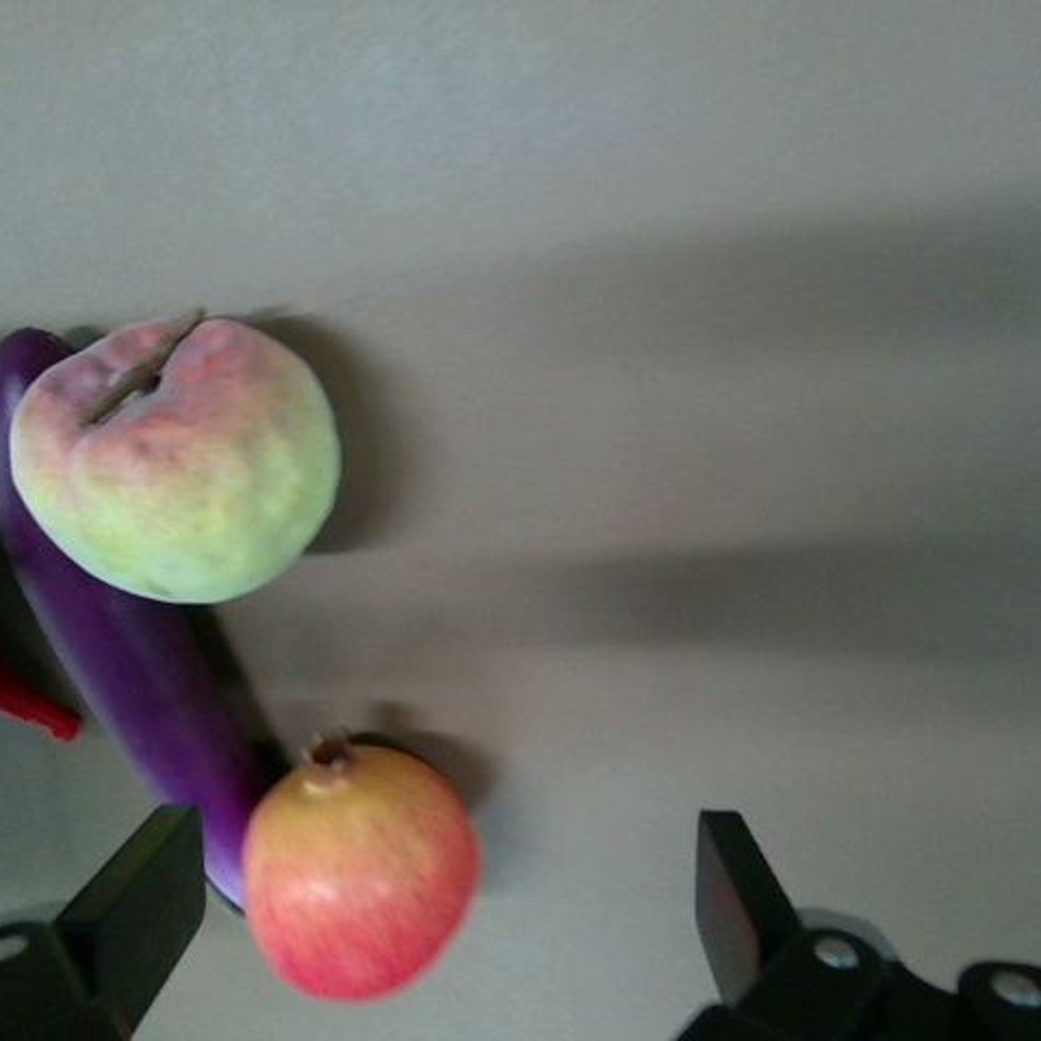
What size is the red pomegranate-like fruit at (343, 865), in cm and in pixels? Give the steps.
Physical size: about 7.3 cm
Edges: (257, 807), (450, 936)
Apparent size = sqrt((450 - 257)^2 + (936 - 807)^2) = 232 px
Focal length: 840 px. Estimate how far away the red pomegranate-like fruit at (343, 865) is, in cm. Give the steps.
Depth = focal length * physical size / apparent size = 840 * 7.3 / 232 = 26.4 cm
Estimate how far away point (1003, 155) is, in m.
0.195
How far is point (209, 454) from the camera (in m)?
0.198
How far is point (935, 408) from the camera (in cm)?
22.0
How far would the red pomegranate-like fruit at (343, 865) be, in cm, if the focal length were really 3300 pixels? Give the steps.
Depth = focal length * physical size / apparent size = 3300 * 7.3 / 232 = 103.8 cm
